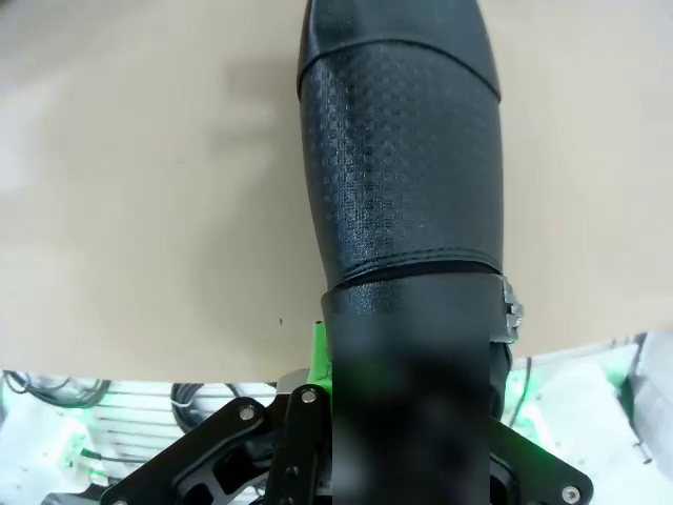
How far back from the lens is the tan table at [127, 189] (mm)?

197 mm

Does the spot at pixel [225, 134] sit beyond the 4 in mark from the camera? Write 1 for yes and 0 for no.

1

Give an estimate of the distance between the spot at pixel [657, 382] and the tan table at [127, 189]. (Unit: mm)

698 mm

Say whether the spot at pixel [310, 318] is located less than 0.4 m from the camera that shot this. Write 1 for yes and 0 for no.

1

